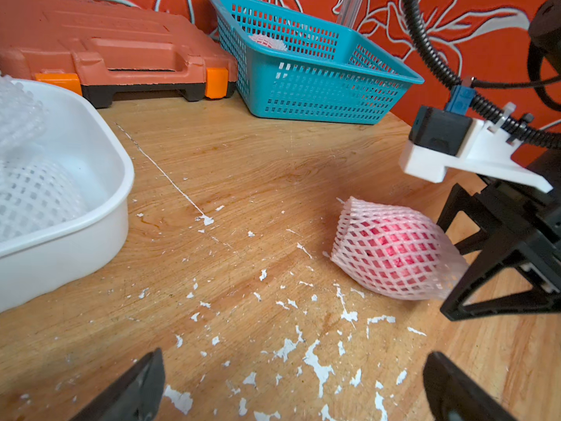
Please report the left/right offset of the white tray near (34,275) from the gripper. Left 0.151 m.
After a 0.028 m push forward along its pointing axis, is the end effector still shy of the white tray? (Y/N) Y.
